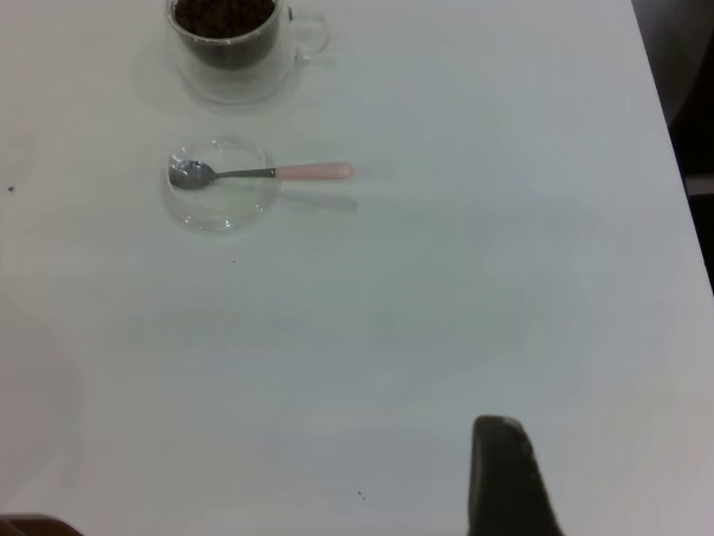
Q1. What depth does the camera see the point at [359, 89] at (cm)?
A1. Around 59.9 cm.

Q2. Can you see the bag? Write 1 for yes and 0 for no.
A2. 0

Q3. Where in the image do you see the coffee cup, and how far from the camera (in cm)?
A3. [227, 34], 55.0 cm

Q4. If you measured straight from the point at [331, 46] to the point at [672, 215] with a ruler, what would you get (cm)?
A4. Around 30.8 cm.

